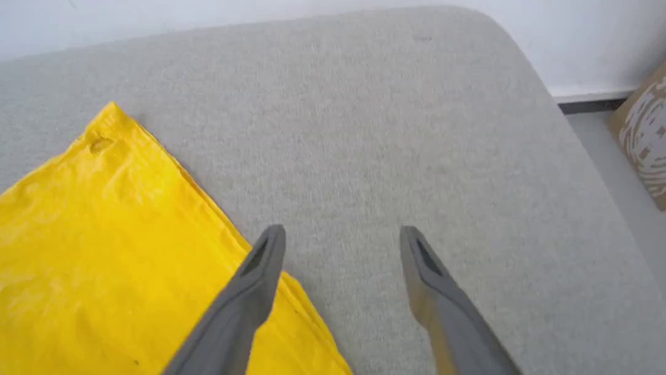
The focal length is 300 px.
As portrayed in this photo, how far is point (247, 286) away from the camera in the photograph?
8.0 centimetres

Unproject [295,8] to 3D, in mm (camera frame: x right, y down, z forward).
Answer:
(-57, -276, 472)

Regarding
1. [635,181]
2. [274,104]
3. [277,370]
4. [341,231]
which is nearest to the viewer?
[277,370]

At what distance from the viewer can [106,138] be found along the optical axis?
0.25 metres

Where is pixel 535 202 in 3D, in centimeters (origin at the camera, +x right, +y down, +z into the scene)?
(15.7, 1.2, 22.6)

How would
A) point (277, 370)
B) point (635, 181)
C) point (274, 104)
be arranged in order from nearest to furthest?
point (277, 370) → point (274, 104) → point (635, 181)

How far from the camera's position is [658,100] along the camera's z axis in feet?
1.83

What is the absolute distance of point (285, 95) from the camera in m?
0.28

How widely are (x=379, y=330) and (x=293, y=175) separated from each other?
0.13m

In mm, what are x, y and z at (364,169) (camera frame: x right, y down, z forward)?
(25, -14, 238)

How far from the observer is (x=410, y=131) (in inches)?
10.15

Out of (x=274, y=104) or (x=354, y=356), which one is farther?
(x=274, y=104)

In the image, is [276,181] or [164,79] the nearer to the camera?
[276,181]

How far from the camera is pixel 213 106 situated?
0.28 meters

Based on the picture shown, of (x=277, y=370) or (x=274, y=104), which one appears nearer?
(x=277, y=370)

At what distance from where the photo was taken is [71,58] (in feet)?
1.13

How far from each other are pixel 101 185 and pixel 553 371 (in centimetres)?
33.9

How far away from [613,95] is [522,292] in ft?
2.46

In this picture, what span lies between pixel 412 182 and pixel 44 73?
41.0 cm

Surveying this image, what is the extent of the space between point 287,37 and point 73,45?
0.40m

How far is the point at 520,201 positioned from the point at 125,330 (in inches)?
11.26

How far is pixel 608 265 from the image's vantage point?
0.20 meters

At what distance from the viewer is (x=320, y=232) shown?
0.700 feet
